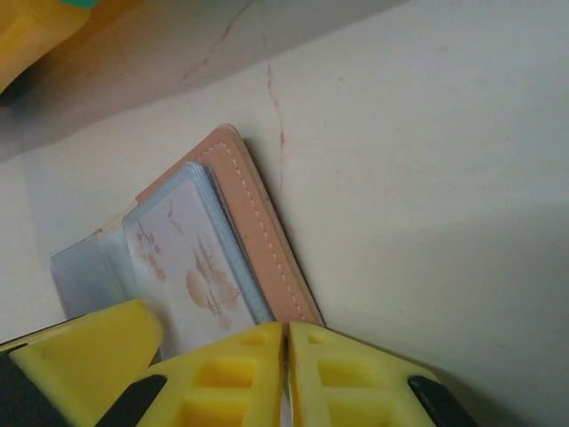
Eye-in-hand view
How much does the wrist need to advance for the fingertips to be even with the card holder near [259, 231]? [inches]
0.4 inches
Before grasping, in my camera's picture, do I need to go up or down to point straight at the card holder near [259, 231]?
A: up
B: down
A
How far should you strafe to line up with the card holder near [259, 231]? [inches]
0.3 inches left
